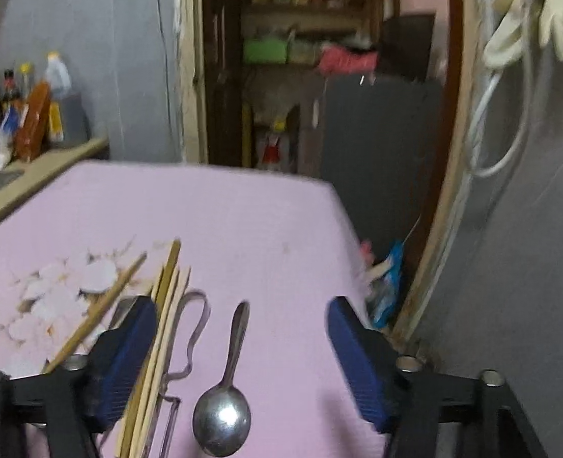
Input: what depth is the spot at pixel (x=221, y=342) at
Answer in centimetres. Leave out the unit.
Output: 22.0
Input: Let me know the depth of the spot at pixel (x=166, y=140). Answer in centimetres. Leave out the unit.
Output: 71.9
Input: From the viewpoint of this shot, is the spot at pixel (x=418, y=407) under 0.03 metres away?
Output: No
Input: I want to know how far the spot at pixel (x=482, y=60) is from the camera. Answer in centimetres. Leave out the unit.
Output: 58.1
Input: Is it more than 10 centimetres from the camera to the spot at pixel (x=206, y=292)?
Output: Yes
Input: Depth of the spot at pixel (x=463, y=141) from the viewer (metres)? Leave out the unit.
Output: 0.702
